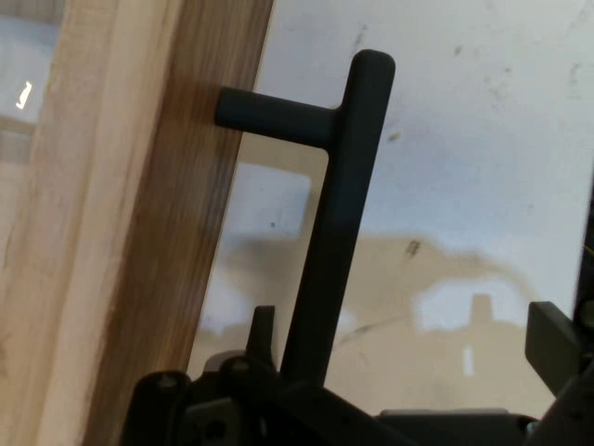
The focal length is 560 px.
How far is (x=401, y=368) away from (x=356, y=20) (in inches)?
6.11

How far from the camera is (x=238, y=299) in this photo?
0.819 feet

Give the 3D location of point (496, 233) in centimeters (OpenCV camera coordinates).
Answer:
(8.5, 0.5, 24.3)

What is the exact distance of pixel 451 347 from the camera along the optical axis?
0.241 metres

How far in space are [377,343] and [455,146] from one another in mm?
92

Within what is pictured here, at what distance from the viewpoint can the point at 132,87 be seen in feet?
0.384

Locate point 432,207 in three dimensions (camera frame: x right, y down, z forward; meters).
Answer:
(0.059, -0.006, 0.245)

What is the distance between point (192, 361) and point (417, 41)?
17.3 cm

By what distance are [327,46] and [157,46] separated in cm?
15.1

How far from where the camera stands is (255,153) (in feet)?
0.833

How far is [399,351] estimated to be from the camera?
9.52 inches

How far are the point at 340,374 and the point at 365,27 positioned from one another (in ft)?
0.508

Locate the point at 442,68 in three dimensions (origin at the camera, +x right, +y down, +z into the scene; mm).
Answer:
(64, -68, 249)

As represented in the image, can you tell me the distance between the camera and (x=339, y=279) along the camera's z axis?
17.6 centimetres

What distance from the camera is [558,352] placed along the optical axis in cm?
15.0

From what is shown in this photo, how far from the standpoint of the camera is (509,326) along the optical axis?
9.43 inches

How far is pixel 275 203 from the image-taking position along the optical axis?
0.826ft

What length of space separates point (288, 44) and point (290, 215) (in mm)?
78
